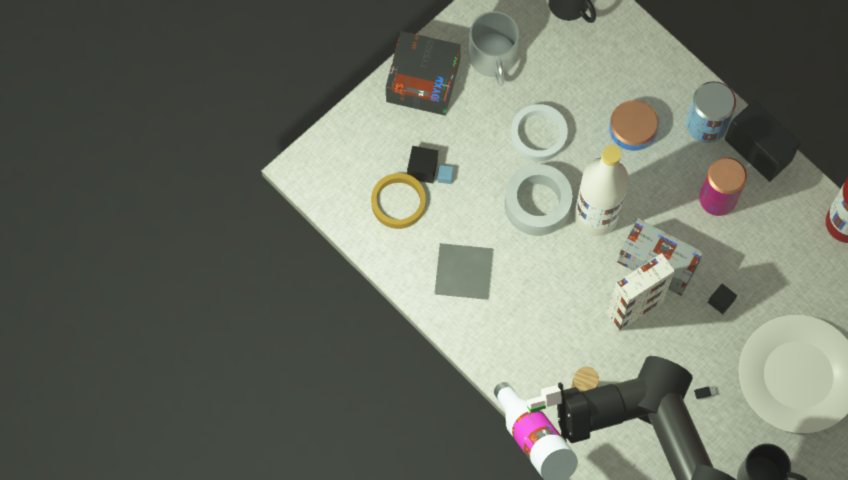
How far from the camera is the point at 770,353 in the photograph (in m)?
3.45

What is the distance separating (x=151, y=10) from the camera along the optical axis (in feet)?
14.62

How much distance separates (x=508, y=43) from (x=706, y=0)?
3.199 ft

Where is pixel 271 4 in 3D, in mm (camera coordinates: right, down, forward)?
(-335, -517, 4461)

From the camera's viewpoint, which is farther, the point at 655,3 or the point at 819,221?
the point at 655,3

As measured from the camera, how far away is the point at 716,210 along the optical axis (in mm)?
3501

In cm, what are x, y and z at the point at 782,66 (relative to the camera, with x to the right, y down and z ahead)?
(77.9, -37.7, 441.5)

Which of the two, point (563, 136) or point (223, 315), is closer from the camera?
point (563, 136)

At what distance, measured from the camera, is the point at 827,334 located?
135.84 inches

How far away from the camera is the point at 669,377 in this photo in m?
3.13

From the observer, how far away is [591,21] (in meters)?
3.60

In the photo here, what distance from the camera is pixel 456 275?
3490mm

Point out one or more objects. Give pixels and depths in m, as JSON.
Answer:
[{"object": "can", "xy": [722, 186], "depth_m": 3.418}]

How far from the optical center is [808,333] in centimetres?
345.3

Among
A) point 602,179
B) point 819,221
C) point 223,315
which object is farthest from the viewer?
point 223,315

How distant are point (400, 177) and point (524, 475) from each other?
87.6 centimetres

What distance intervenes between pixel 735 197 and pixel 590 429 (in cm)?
56.3

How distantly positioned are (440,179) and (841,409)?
0.79 meters
